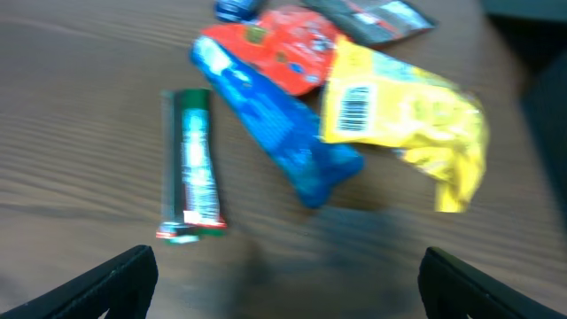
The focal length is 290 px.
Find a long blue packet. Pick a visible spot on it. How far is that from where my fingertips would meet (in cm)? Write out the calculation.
Where the fingertips would meet: at (282, 262), depth ~ 9.5 cm
Long blue packet: at (317, 164), depth ~ 19.5 cm
Ahead = object depth - fingertip depth = 19.5 - 9.5 = 10.0 cm
Right of the fingertips ~ 2.3 cm
Down from the fingertips ~ -3.1 cm
Straight-line distance = sqrt(ahead**2 + right**2 + down**2) = sqrt(10.0**2 + 2.3**2 + (-3.1)**2) = 10.7 cm
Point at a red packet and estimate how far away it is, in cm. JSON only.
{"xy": [284, 44], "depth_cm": 23.3}
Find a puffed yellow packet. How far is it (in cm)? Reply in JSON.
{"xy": [396, 107], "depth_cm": 19.3}
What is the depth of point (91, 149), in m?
0.23
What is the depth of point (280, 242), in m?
0.20
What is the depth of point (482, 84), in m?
0.29
